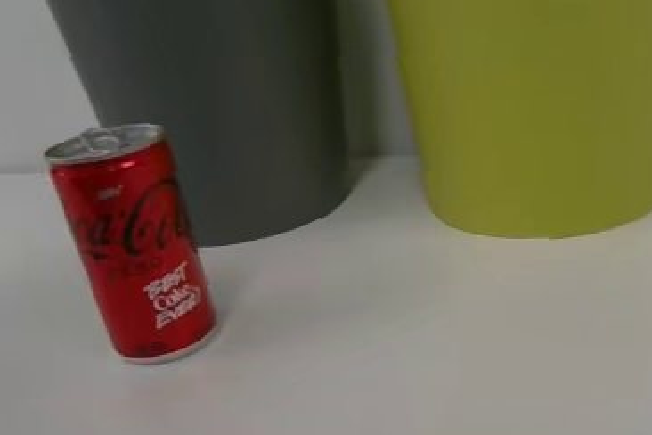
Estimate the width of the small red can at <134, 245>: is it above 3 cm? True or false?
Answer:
true
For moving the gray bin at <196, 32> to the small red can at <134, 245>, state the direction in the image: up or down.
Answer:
down
